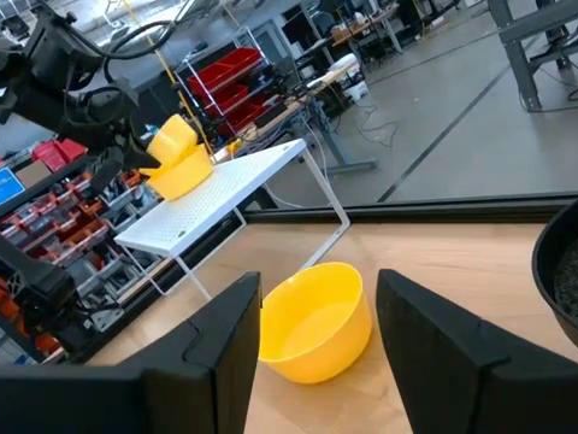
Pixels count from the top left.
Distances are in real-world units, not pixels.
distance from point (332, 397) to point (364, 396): 0.03 m
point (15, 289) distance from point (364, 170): 2.92 m
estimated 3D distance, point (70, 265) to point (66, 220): 0.27 m
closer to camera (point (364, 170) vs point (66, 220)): point (66, 220)
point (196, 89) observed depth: 3.66 m
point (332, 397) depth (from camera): 0.30 m
